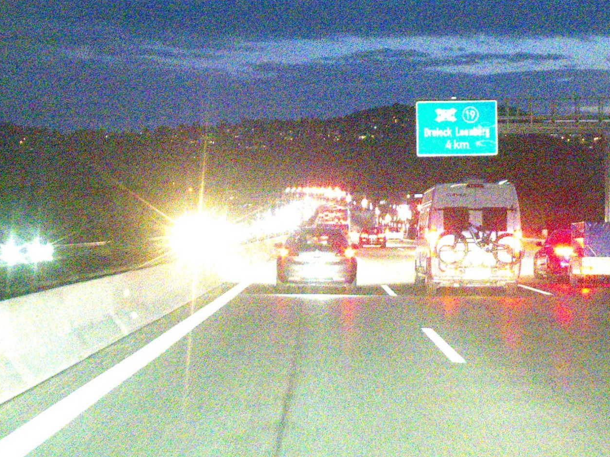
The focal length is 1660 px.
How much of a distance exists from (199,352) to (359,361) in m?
2.04

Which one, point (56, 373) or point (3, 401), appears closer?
point (3, 401)

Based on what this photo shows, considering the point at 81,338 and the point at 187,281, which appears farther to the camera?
the point at 187,281

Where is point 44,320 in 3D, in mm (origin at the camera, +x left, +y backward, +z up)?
(2528, -16161, -883)

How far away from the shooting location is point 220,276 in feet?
127

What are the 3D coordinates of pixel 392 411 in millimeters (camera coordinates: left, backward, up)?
(-735, -13923, -1526)

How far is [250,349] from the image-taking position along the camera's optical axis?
20577 millimetres

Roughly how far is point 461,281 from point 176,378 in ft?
60.7

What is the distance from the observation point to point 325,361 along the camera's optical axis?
1889 centimetres

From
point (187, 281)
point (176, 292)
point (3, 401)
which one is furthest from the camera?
point (187, 281)

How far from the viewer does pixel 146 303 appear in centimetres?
2443

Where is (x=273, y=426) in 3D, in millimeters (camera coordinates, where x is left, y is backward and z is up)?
(235, -12643, -1502)

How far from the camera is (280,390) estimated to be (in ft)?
50.6

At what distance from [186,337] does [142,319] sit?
0.81 meters

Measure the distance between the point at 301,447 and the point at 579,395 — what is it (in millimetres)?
4442

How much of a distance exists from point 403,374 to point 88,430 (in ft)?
18.6

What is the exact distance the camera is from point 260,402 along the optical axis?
47.3ft

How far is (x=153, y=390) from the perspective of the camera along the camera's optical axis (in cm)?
1533

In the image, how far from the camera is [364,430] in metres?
12.4

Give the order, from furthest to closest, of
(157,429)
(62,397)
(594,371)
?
1. (594,371)
2. (62,397)
3. (157,429)

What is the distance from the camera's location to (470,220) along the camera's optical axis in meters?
34.7

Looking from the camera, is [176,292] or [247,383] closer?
[247,383]

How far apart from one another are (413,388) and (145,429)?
12.8 ft
